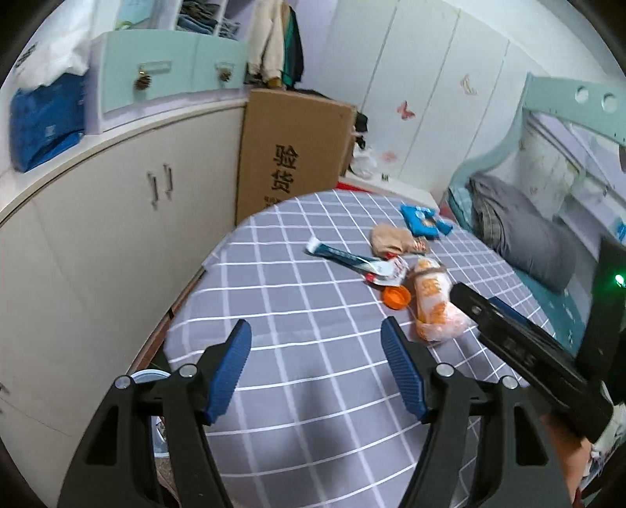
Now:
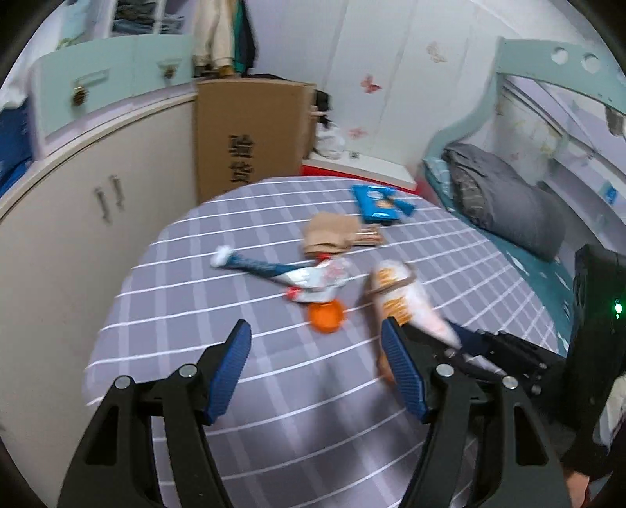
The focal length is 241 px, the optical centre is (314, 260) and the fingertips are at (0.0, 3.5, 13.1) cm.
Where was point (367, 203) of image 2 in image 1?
[414, 220]
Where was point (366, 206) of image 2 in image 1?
[413, 222]
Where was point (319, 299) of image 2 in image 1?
[391, 284]
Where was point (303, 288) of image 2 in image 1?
[378, 275]
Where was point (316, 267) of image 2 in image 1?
[386, 262]
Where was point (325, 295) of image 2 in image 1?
[394, 282]
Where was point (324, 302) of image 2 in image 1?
[393, 287]
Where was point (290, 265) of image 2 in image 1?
[368, 258]
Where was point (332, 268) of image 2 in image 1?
[396, 265]
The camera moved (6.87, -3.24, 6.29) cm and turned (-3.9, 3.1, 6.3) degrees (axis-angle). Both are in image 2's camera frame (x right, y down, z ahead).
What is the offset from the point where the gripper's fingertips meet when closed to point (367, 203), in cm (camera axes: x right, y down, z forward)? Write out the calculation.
Same point in image 1: (414, 220)
Lens distortion: too large to triangulate
Estimated depth ≈ 33.6 cm
Right of the camera ≈ 7.7 cm
Down from the camera ≈ -8.3 cm
Offset = (right, down, depth) - fingertips = (7.7, -8.3, 33.6) - (0.0, 3.5, 13.1) = (7.7, -11.8, 20.5) cm
Between the fingers? no
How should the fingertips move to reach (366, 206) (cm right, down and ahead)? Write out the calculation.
Same point in image 1: (413, 222)
Lens distortion: too large to triangulate
Estimated depth ≈ 33.1 cm
Right of the camera ≈ 7.4 cm
Down from the camera ≈ -7.8 cm
Offset = (right, down, depth) - fingertips = (7.4, -7.8, 33.1) - (0.0, 3.5, 13.1) = (7.4, -11.3, 20.0) cm
Between the fingers? no
